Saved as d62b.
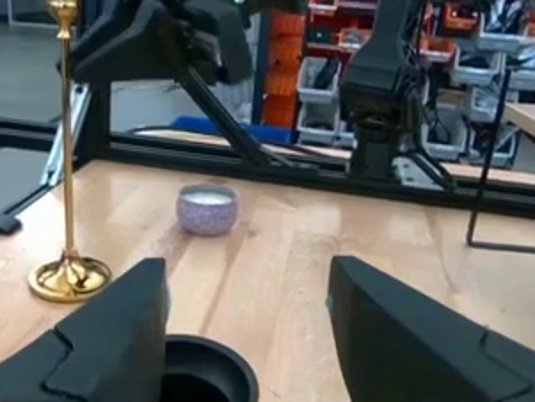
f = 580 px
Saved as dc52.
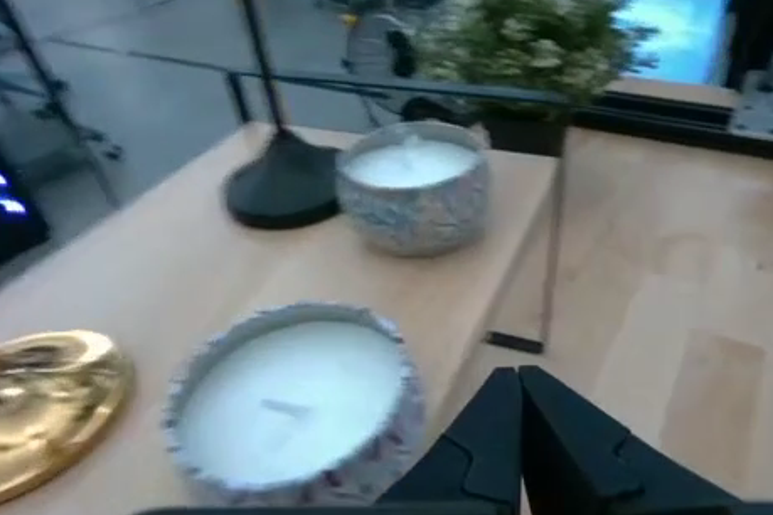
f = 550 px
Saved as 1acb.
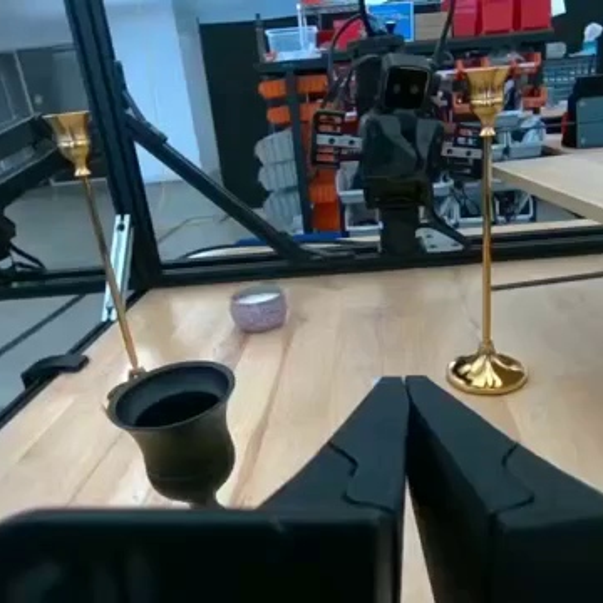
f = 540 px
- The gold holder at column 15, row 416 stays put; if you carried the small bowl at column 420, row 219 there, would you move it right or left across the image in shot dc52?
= left
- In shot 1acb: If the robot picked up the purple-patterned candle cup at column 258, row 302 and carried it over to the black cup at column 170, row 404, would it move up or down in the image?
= down
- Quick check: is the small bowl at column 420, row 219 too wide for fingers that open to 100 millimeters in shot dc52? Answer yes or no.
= no
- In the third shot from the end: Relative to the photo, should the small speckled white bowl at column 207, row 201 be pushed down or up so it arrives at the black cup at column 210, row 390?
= down
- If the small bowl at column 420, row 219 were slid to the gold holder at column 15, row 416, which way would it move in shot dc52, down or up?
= down
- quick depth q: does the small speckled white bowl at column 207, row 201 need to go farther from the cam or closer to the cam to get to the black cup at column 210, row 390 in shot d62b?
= closer
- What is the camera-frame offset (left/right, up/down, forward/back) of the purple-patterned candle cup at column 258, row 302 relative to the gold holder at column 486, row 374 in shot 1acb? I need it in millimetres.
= left 210, up 60, forward 137
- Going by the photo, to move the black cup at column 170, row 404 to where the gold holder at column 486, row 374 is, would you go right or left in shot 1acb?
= right
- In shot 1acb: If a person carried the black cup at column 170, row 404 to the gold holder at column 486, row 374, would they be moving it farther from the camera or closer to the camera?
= farther
